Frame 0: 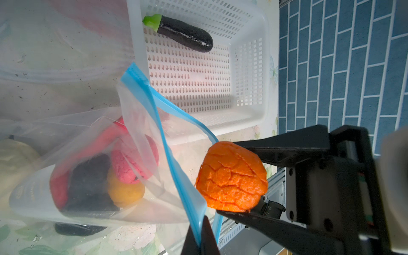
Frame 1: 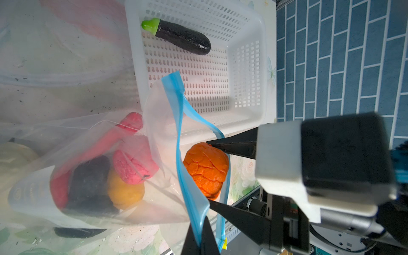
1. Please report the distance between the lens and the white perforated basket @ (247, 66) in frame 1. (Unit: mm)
420
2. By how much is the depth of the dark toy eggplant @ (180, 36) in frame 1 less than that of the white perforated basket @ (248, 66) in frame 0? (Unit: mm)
104
